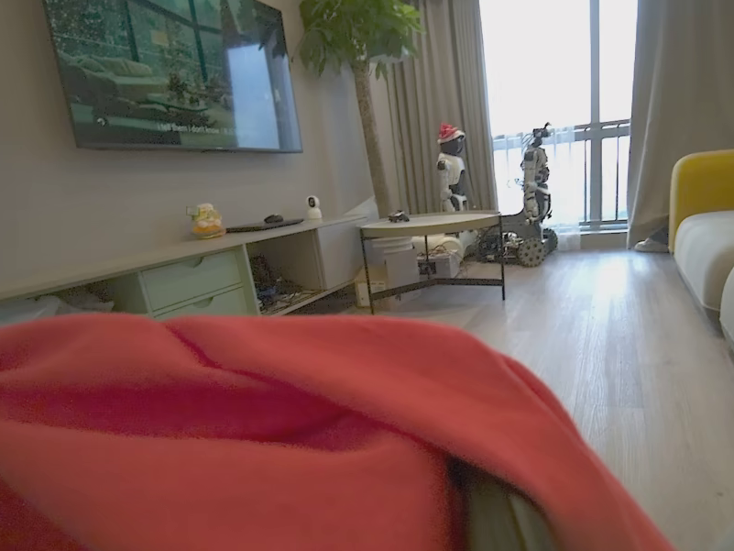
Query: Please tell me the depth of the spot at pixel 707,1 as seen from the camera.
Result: 2.47 m
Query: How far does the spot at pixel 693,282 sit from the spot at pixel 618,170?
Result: 1.77 m
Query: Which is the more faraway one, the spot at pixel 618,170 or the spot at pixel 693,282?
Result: The spot at pixel 618,170
